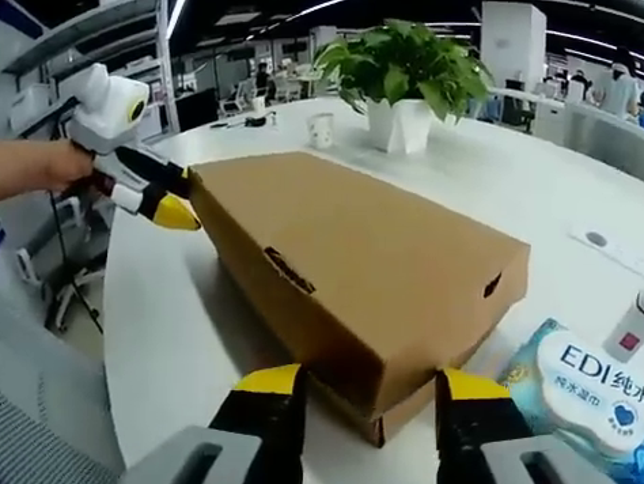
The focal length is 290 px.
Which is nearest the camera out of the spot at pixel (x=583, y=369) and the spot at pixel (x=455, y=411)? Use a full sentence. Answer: From the camera's viewpoint, the closer of the spot at pixel (x=583, y=369) and the spot at pixel (x=455, y=411) is the spot at pixel (x=455, y=411).
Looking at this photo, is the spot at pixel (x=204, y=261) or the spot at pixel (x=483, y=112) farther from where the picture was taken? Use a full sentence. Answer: Comparing how far the spot at pixel (x=204, y=261) and the spot at pixel (x=483, y=112) are from the camera, the farther is the spot at pixel (x=483, y=112).
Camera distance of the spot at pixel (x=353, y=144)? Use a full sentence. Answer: The spot at pixel (x=353, y=144) is at a depth of 27.0 inches.
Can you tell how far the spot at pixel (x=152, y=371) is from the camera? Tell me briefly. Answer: The depth of the spot at pixel (x=152, y=371) is 8.5 inches.
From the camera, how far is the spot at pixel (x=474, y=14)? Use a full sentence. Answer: The image puts the spot at pixel (x=474, y=14) at a depth of 150.1 inches.
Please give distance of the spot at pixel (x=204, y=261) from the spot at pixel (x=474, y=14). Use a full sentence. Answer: Measured in 3D, the distance from the spot at pixel (x=204, y=261) to the spot at pixel (x=474, y=14) is 258.4 inches.
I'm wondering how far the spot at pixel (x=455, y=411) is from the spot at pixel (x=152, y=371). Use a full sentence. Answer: From the spot at pixel (x=152, y=371) to the spot at pixel (x=455, y=411) it is 10.2 inches.
